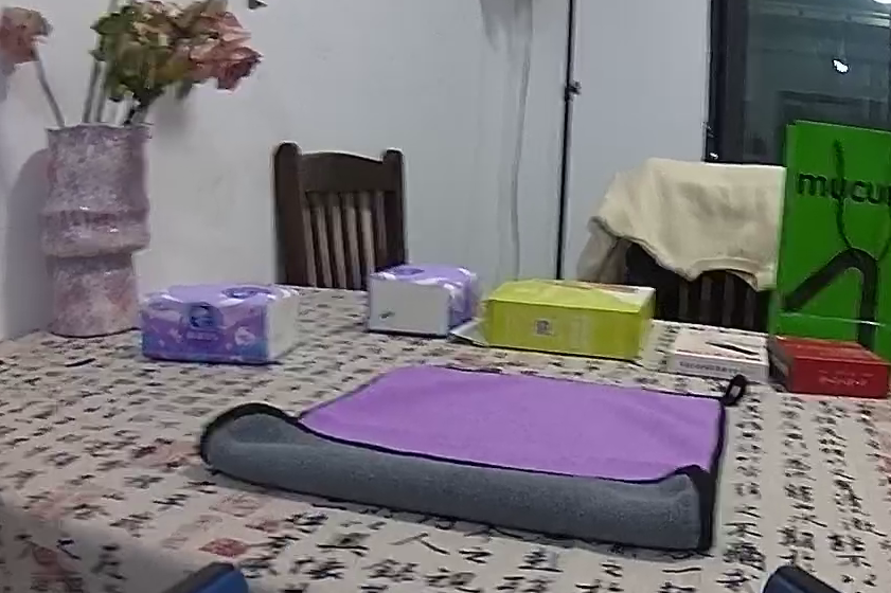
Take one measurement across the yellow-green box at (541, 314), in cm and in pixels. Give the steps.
Real size ≈ 17.3 cm
Edges: (483, 310), (649, 324)
Apparent size = √((649 − 483)² + (324 − 310)²) = 167 px
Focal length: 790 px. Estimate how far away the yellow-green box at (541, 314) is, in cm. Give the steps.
Distance = focal length × real size ÷ apparent size = 790 × 17.3 ÷ 167 = 81.8 cm
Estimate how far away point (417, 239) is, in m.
1.824
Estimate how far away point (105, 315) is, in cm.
81.3
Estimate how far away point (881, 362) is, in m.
0.698
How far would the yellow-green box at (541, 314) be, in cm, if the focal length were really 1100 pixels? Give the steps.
Distance = focal length × real size ÷ apparent size = 1100 × 17.3 ÷ 167 = 114.0 cm
